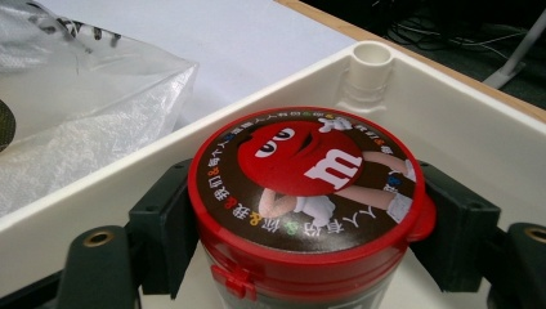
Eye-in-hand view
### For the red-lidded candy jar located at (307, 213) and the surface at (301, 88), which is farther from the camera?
the surface at (301, 88)

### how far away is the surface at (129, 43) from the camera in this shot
roughly 15.6 centimetres

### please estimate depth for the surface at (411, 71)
roughly 11.5 centimetres

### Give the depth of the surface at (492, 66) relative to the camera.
roughly 134.2 centimetres

